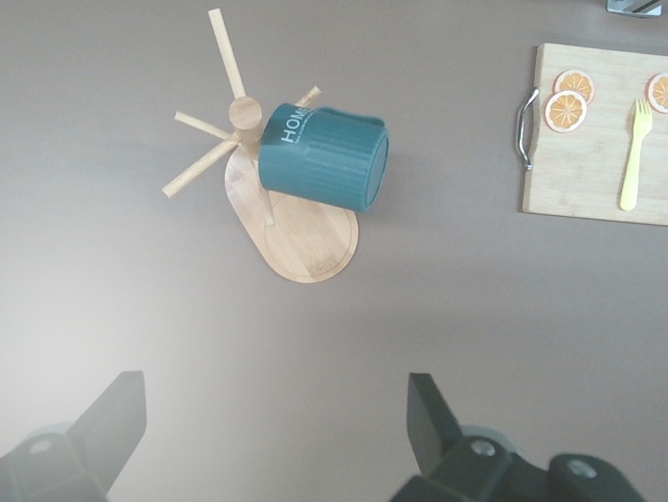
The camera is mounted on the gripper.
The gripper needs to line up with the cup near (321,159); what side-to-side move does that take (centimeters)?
2.5 cm to the right
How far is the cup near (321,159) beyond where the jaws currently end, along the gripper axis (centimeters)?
21.6 cm
